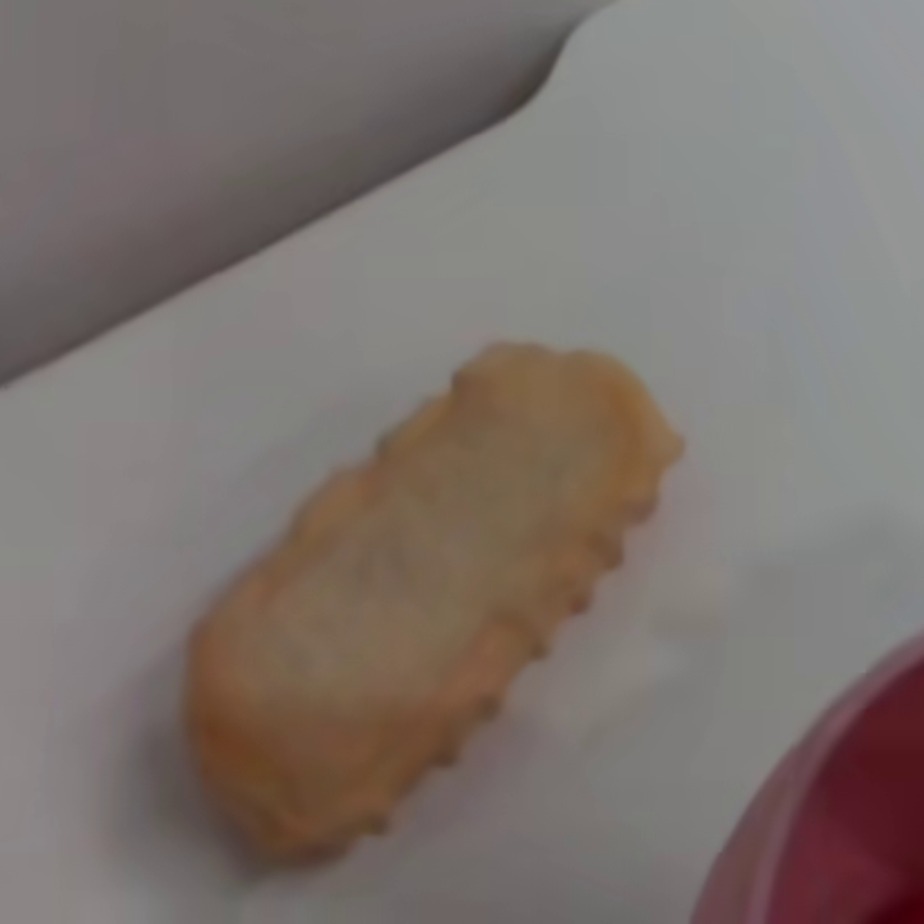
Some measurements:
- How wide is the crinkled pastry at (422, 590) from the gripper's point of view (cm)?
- The crinkled pastry at (422, 590) has a width of 6 cm.
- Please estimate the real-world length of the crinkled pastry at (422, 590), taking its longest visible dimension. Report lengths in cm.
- The real-world length of the crinkled pastry at (422, 590) comes to approximately 14 cm.
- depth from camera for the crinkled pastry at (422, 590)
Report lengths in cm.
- The crinkled pastry at (422, 590) has a depth from the camera of 30 cm.
